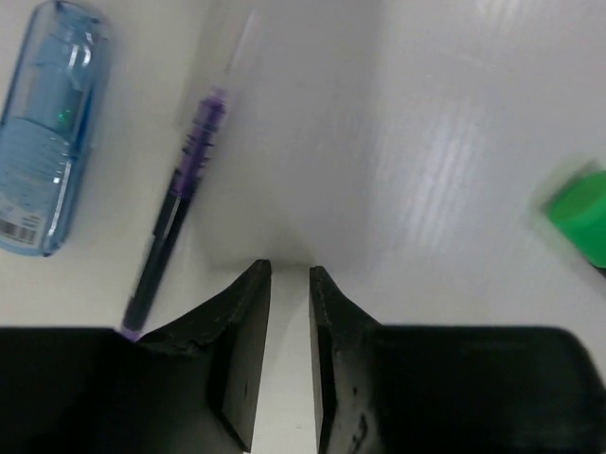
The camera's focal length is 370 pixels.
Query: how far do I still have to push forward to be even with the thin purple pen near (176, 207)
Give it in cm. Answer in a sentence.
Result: The approach depth from the fingertips to the thin purple pen near (176, 207) is about 1 centimeter.
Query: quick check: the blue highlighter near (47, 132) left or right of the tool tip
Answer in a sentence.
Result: Measured against the claw, the blue highlighter near (47, 132) lies left.
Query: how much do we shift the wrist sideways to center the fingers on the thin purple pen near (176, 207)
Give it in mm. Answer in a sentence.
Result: Seen from the wrist camera, the thin purple pen near (176, 207) is offset from the fingertips by 40 millimeters to the left.
